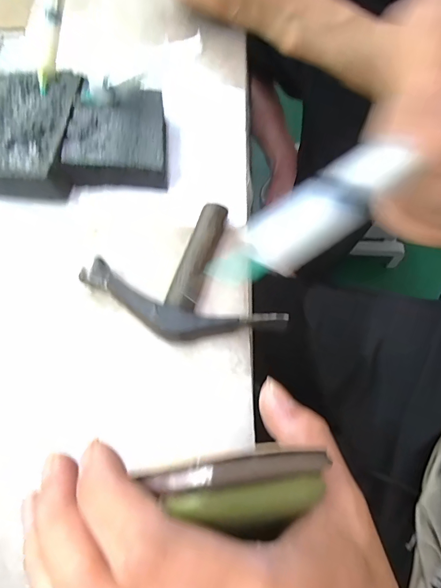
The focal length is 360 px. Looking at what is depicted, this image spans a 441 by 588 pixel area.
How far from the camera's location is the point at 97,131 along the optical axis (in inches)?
13.94

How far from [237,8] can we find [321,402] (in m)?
0.44

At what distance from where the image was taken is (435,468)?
32.2 centimetres

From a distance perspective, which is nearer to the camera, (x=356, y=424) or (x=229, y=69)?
(x=356, y=424)

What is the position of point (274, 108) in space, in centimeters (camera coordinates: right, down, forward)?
(12.8, -41.2, 86.7)

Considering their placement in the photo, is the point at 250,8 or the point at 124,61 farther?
the point at 124,61

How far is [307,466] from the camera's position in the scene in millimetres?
124

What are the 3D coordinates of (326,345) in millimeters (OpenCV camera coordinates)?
(126, 63, 414)

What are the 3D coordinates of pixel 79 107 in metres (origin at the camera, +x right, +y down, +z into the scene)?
(-0.126, -0.167, 0.365)

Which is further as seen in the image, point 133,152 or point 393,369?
point 393,369

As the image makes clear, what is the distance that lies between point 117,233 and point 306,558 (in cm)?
31.7

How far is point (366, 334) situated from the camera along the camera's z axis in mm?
398

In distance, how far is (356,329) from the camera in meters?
0.40

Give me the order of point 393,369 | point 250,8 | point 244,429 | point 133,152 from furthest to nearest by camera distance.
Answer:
1. point 250,8
2. point 393,369
3. point 133,152
4. point 244,429

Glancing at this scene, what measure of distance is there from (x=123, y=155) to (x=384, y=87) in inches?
12.56

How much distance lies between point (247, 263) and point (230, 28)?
294 millimetres

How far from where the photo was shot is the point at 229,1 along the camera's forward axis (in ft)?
1.38

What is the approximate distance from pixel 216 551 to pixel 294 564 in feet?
0.09

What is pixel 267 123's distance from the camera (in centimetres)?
90.1

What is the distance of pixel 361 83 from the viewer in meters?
0.45

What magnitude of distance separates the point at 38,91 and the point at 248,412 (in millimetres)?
357

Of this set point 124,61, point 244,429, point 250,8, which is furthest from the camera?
point 124,61

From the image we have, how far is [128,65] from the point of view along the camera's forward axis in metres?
0.49
